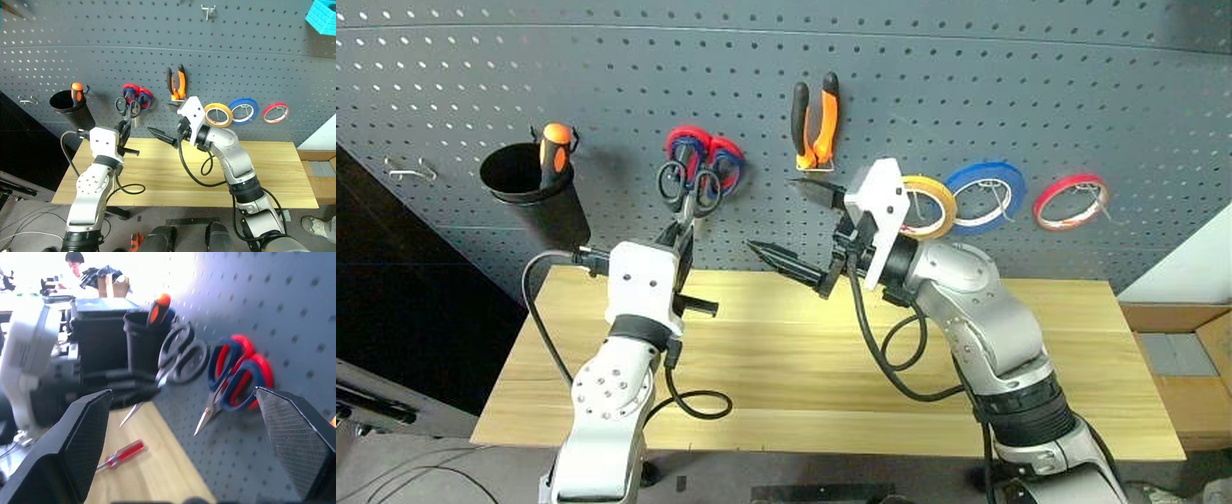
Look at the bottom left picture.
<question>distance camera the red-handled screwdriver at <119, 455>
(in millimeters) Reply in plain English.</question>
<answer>The distance from the camera to the red-handled screwdriver at <119, 455> is 422 mm.</answer>
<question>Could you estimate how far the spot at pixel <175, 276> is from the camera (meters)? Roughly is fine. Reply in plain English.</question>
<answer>The depth of the spot at pixel <175, 276> is 0.39 m.</answer>
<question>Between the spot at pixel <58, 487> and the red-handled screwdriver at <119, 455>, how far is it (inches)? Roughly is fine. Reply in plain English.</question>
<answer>The estimated distance from the spot at pixel <58, 487> to the red-handled screwdriver at <119, 455> is 15 in.</answer>
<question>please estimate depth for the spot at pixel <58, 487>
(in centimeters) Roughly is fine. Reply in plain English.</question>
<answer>In this image, the depth of the spot at pixel <58, 487> is roughly 6 cm.</answer>
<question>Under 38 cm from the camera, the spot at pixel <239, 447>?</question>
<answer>yes</answer>
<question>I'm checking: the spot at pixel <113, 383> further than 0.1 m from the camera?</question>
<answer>yes</answer>
